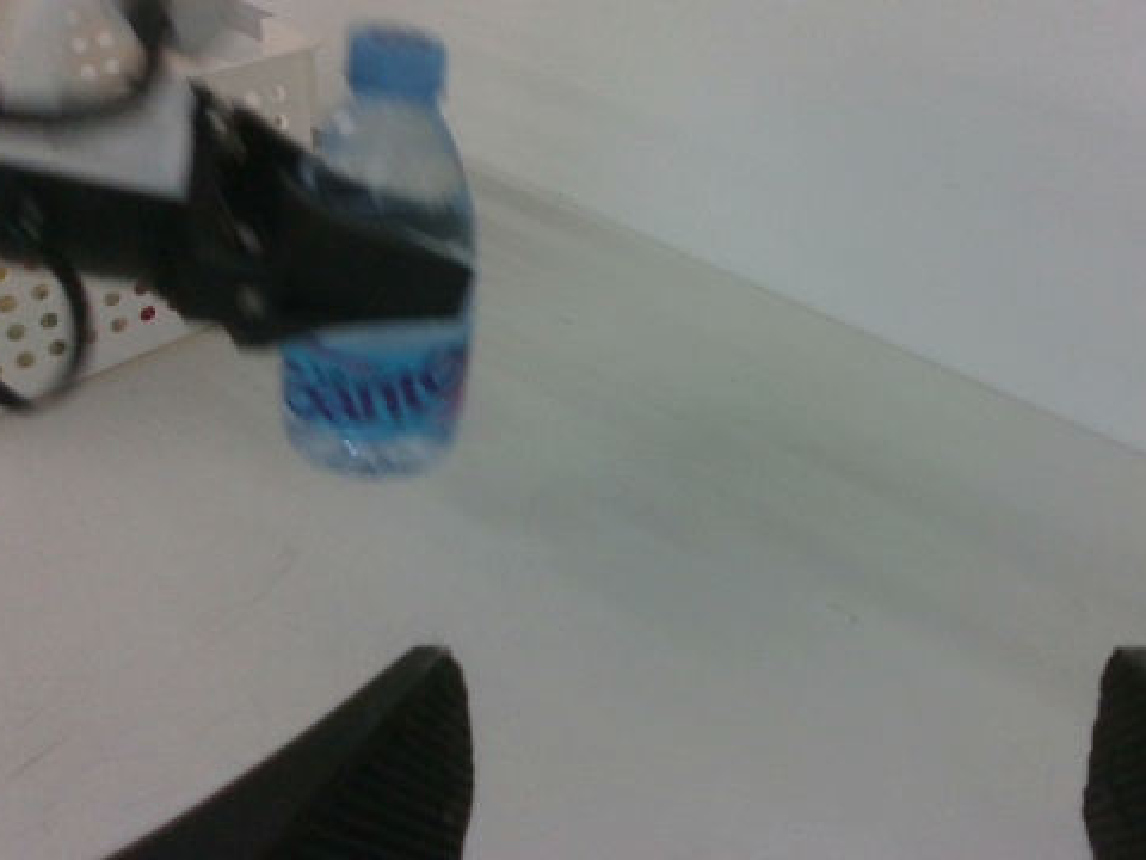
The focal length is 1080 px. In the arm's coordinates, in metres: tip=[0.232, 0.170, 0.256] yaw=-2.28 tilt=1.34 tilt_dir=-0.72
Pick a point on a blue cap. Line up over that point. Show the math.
Blue cap: pixel (399, 60)
Going straight down, the gripper lands: below the picture
Gap right in the picture ≈ -0.111 m
Gap up in the picture ≈ 0.258 m
Picture right, in the arm's axes = (cos(yaw), sin(yaw)) = (cos(-2.28), sin(-2.28)) = (-0.651, -0.759)
Picture up, in the arm's axes = (-sin(yaw), cos(yaw)) = (0.759, -0.651)
Move = gap right × picture right + gap up × picture up = -0.111 × (-0.651, -0.759) + 0.258 × (0.759, -0.651) = (0.268, -0.084) m
New position = tip + move = (0.232, 0.170) + (0.268, -0.084) = (0.500, 0.086) m
Distance to move = √(0.268² + (-0.084)²) = 0.281 m
Lined up before the move (within 0.02 m)? 0.281 ≥ 0.02, so no
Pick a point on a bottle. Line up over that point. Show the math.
Bottle: pixel (373, 373)
Going straight down, the gripper lands: below the picture
Gap right in the picture ≈ -0.120 m
Gap up in the picture ≈ 0.232 m
Picture right, in the arm's axes = (cos(yaw), sin(yaw)) = (cos(-2.28), sin(-2.28)) = (-0.651, -0.759)
Picture up, in the arm's axes = (-sin(yaw), cos(yaw)) = (0.759, -0.651)
Move = gap right × picture right + gap up × picture up = -0.120 × (-0.651, -0.759) + 0.232 × (0.759, -0.651) = (0.254, -0.060) m
New position = tip + move = (0.232, 0.170) + (0.254, -0.060) = (0.486, 0.110) m
Distance to move = √(0.254² + (-0.060)²) = 0.261 m
Lined up before the move (within 0.02 m)? 0.261 ≥ 0.02, so no
